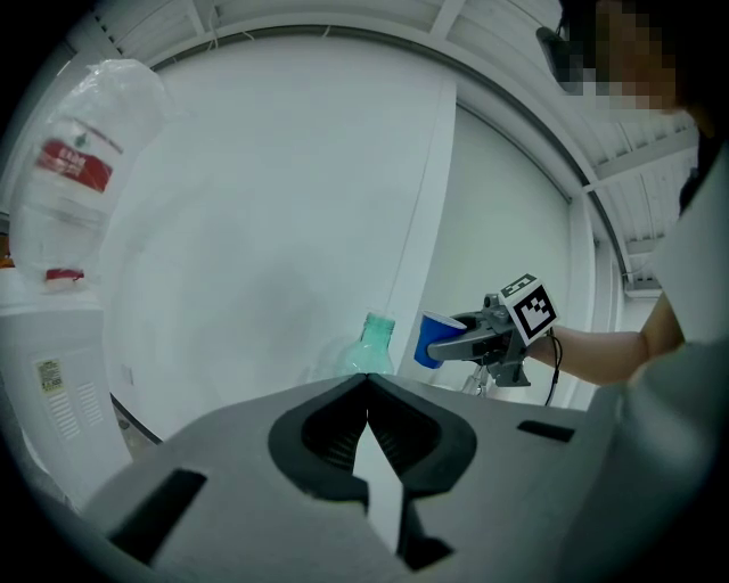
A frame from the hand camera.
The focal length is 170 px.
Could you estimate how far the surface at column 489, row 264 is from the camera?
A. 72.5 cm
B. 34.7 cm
A.
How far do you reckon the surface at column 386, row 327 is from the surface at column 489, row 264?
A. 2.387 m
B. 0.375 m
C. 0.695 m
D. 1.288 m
C.
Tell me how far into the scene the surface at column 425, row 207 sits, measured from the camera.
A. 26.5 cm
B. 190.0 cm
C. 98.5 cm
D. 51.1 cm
D.
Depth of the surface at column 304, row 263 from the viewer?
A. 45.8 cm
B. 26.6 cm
A.
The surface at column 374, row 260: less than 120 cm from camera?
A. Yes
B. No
A.
